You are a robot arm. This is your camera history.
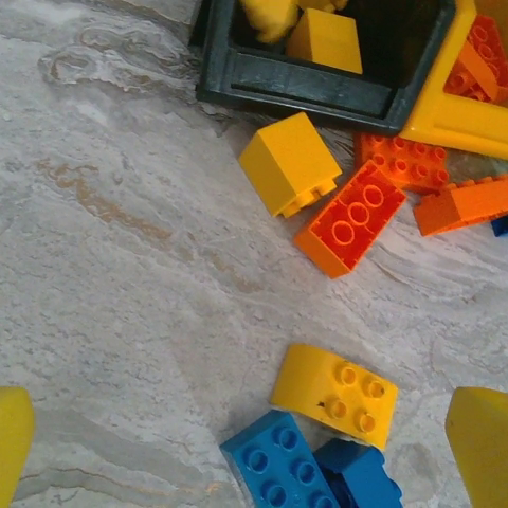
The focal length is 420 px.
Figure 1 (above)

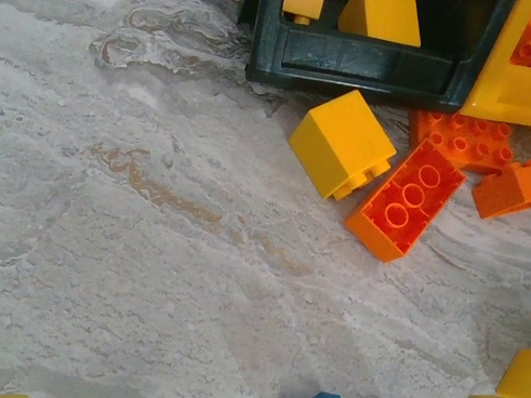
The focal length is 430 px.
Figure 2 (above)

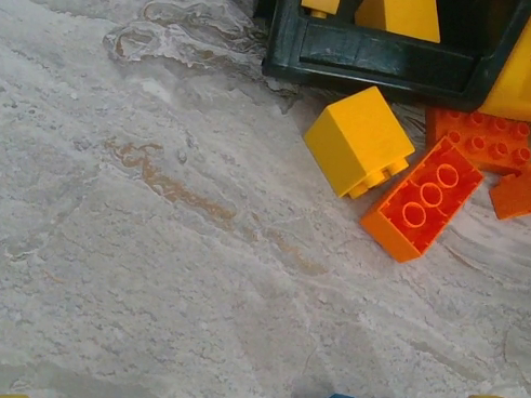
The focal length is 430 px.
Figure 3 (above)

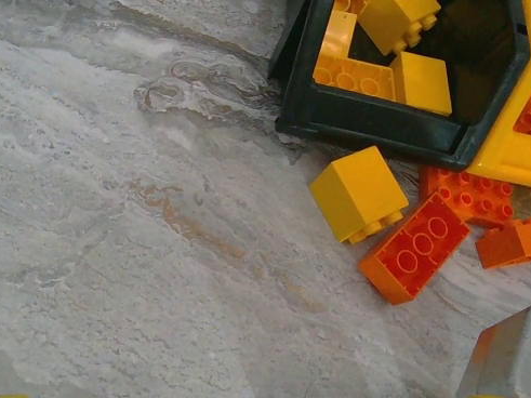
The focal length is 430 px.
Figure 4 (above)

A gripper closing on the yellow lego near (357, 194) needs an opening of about 4.3 centimetres.
